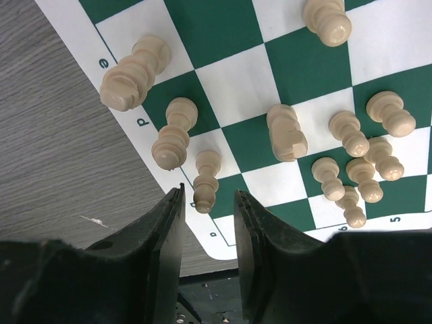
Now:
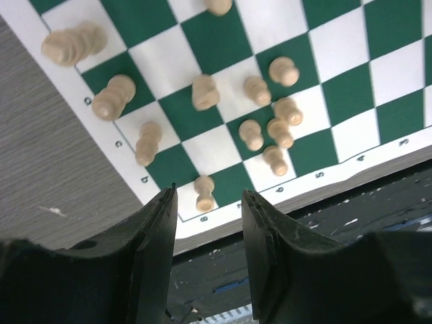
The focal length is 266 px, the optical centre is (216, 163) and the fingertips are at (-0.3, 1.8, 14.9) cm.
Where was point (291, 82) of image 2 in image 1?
[402, 134]
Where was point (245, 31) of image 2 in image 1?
[347, 57]
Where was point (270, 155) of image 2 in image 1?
[344, 199]
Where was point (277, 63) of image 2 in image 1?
[382, 101]
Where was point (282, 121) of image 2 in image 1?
[369, 165]
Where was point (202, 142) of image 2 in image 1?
[265, 174]
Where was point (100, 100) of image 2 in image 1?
[162, 148]
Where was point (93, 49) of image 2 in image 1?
[156, 73]
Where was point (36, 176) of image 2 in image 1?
[80, 189]
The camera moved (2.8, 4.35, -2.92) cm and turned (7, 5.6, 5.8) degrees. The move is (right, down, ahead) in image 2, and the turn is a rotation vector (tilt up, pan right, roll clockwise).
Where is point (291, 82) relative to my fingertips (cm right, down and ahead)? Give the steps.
Match in image 1: (402, 134)
Lens distortion: small
With the camera's turn undone = (402, 134) rotated by (-7, -5.6, -5.8) degrees = (362, 151)
Shift in x = 362 - 291 = 71 px
Pixels from centre = 362 - 216 = 146 px
Depth = (focal length · move right - pixels from centre · move ahead) / shift = (266 · 2.8 - 146 · (-2.92)) / 71 = (744.8 - (-426.32)) / 71 = 1171.12 / 71 = 16.5 cm
Right of the camera = (x - centre x) · depth / focal length = (291 - 216) · 16.5 / 266 = 4.7 cm
Down from the camera = (y - centre y) · depth / focal length = (82 - 163) · 16.5 / 266 = -5.0 cm
From the fingertips = (right, down, depth) - fingertips = (4.7, -5.0, 16.5) - (-0.3, 1.8, 14.9) = (5.0, -6.8, 1.6) cm
If I closed now, would that point be between the fingertips? no
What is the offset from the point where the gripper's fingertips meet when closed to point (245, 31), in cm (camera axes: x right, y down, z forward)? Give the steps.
Match in image 1: (347, 57)
Lens distortion: small
With the camera's turn undone = (347, 57) rotated by (-7, -5.6, -5.8) degrees = (303, 86)
Shift in x = 303 - 245 = 58 px
Pixels from centre = 303 - 216 = 87 px
Depth = (focal length · move right - pixels from centre · move ahead) / shift = (266 · 2.8 - 87 · (-2.92)) / 58 = (744.8 - (-254.04)) / 58 = 998.84 / 58 = 17.2 cm
Right of the camera = (x - centre x) · depth / focal length = (245 - 216) · 17.2 / 266 = 1.9 cm
Down from the camera = (y - centre y) · depth / focal length = (31 - 163) · 17.2 / 266 = -8.5 cm
From the fingertips = (right, down, depth) - fingertips = (1.9, -8.5, 17.2) - (-0.3, 1.8, 14.9) = (2.2, -10.3, 2.3) cm
If I closed now, would that point be between the fingertips? no
